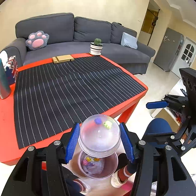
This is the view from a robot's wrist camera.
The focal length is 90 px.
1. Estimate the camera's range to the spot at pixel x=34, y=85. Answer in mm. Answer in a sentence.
Relative to the camera, the spot at pixel x=34, y=85 sits at a depth of 302 millimeters.
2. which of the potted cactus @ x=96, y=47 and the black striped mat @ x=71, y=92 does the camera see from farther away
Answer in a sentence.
Of the potted cactus @ x=96, y=47 and the black striped mat @ x=71, y=92, the one sitting further away is the potted cactus.
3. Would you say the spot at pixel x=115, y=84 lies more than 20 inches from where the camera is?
No.
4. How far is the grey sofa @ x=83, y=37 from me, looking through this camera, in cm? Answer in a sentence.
Looking through the camera, the grey sofa @ x=83, y=37 is about 110.5 centimeters away.
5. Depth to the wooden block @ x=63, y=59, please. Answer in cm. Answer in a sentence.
The range from the camera to the wooden block @ x=63, y=59 is 49.2 centimeters.
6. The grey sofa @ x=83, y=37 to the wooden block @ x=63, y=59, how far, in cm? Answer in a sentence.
In the real scene, the grey sofa @ x=83, y=37 and the wooden block @ x=63, y=59 are separated by 87.1 centimeters, point to point.
